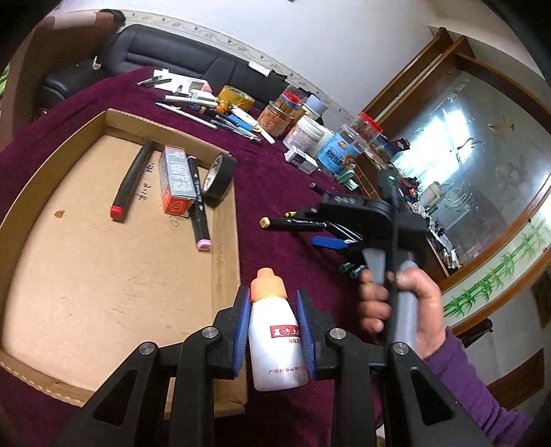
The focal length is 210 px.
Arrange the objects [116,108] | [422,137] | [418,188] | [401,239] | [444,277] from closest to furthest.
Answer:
[401,239], [116,108], [444,277], [418,188], [422,137]

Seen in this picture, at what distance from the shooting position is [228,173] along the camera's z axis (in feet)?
0.737

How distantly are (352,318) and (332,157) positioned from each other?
44.9 cm

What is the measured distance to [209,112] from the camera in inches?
15.55

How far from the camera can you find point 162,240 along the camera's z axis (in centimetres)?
18.0

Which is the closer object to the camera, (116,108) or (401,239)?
(401,239)

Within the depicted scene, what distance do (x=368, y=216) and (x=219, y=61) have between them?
58.91 inches

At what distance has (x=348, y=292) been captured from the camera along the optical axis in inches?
12.62

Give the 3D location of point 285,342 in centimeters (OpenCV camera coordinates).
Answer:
(0.7, 5.0, 9.1)

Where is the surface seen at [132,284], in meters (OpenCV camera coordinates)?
(-0.112, 0.038, 0.140)

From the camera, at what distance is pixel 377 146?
49.21 inches

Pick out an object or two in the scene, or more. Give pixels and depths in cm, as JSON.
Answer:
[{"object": "pink-tipped marker", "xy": [199, 206], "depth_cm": 21.9}, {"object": "red-tipped marker", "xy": [132, 181], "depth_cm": 17.9}, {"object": "black tape roll", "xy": [219, 175], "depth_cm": 22.1}, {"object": "cardboard tray", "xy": [226, 261], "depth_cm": 19.1}, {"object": "orange-ended box", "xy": [175, 183], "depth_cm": 19.6}, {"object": "white glue bottle", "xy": [277, 340], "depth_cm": 9.2}]

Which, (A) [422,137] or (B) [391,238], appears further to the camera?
(A) [422,137]

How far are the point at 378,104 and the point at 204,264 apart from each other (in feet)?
6.267

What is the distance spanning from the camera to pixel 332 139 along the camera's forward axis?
553 mm

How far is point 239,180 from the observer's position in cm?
32.6

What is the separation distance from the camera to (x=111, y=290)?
125mm

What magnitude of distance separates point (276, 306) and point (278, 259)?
160 mm
